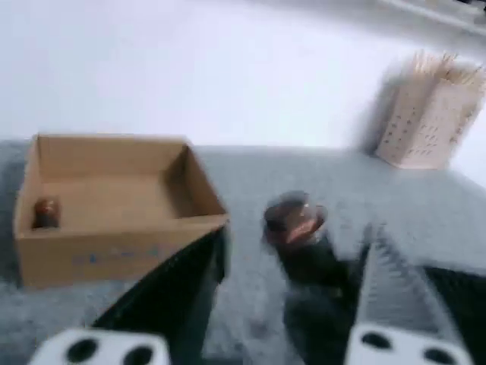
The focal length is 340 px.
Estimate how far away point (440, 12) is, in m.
0.562
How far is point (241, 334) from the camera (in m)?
0.279
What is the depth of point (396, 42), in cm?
56.5
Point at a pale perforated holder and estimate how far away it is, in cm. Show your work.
Location: (424, 113)
Endpoints: (410, 168), (453, 65)
Size in the image = √((453 - 410)² + (168 - 65)²) = 112 px
Real size ≈ 20.1 cm
Distance from the camera = focal length × real size / size in the image = 340 × 20.1 / 112 = 61.0 cm
